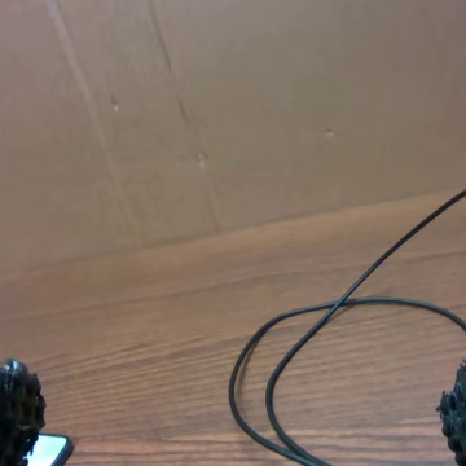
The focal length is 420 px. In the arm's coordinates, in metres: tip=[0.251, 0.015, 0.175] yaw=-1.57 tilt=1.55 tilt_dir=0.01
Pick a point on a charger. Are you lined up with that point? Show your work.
Charger: pixel (330, 308)
Where the gripper would land, going straight down: below the image
Gap right in the image: about 0.031 m
Gap up in the image: about 0.272 m
Image right, in the arm's axes = (cos(yaw), sin(yaw)) = (cos(-1.57), sin(-1.57)) = (0.001, -1.000)
Image up, in the arm's axes = (-sin(yaw), cos(yaw)) = (1.000, 0.001)
Move = gap right * image right + gap up * image up = 0.031 * (0.001, -1.000) + 0.272 * (1.000, 0.001) = (0.272, -0.031) m
Goal = tip + move = (0.251, 0.015) + (0.272, -0.031) = (0.523, -0.016) m
Length of the move = sqrt(0.272^2 + (-0.031)^2) = 0.274 m
Lined up (within 0.02 m)? 0.274 >= 0.02, so no
